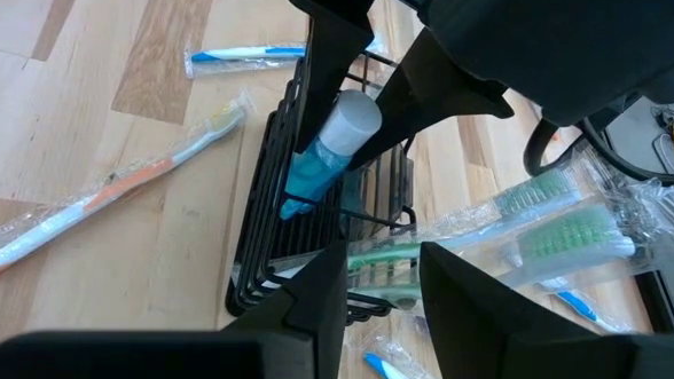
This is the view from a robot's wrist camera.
**Question:** Distance to the surface at (75, 165) exceeds distance to the blue toothpaste tube seen at (314, 167) by how much in cm? Leave out the unit.
**Answer:** 5.8

**Question:** distance the blue toothpaste tube seen at (314, 167) and the surface at (338, 182)
Report lengths in cm. Leave out the unit.
**Answer:** 3.5

**Question:** Give the 3D distance separating the surface at (75, 165) and the surface at (36, 33). Report lengths in cm. Leave out the unit.
**Answer:** 10.4

**Question:** The surface at (292, 154) is how far from the surface at (96, 7) in cm? Leave out the unit.
**Answer:** 22.6

